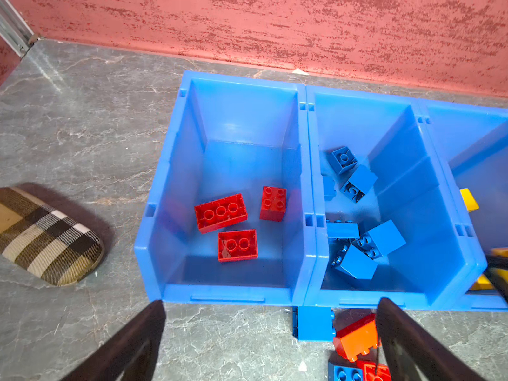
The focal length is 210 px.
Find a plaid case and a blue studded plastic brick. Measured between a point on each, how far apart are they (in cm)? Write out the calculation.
Plaid case: at (51, 245), depth ≈ 23.4 cm
Blue studded plastic brick: at (313, 319), depth ≈ 23.5 cm
Difference across the image ≈ 29.8 cm
Depth difference = 23.5 − 23.4 = 0.1 cm
Total distance = √(difference across the image² + depth difference²) = √(29.8² + 0.1²) = 29.8 cm
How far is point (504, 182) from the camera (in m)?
0.293
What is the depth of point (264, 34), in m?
0.423
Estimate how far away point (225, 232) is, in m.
0.269
